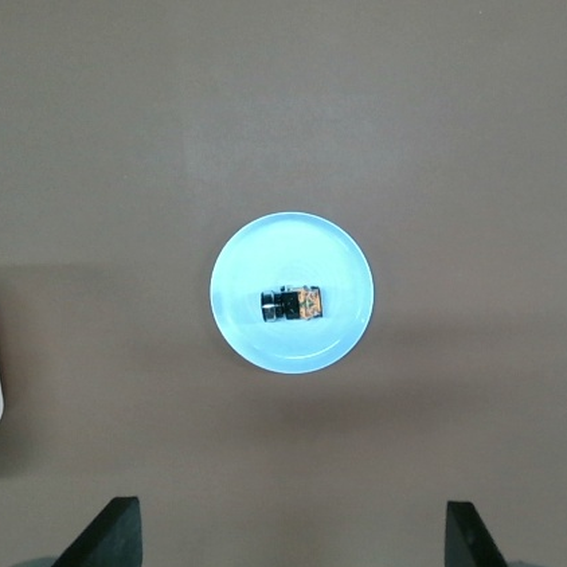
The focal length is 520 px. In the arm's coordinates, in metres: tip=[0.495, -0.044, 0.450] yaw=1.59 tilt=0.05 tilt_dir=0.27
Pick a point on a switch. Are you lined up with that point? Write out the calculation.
Switch: pixel (294, 307)
Going straight down, the gripper lands at: (314, 314)
Offset right in the image ≈ -0.021 m
Offset up in the image ≈ 0.009 m
Image right, in the arm's axes = (cos(yaw), sin(yaw)) = (cos(1.59), sin(1.59)) = (-0.019, 1.000)
Image up, in the arm's axes = (-sin(yaw), cos(yaw)) = (-1.000, -0.019)
Move = offset right · image right + offset up · image up = -0.021 · (-0.019, 1.000) + 0.009 · (-1.000, -0.019) = (-0.009, -0.021) m
Target = tip + move = (0.495, -0.044) + (-0.009, -0.021) = (0.486, -0.065) m
Distance to move = √((-0.009)² + (-0.021)²) = 0.023 m
Lined up (within 0.02 m)? 0.023 ≥ 0.02, so no
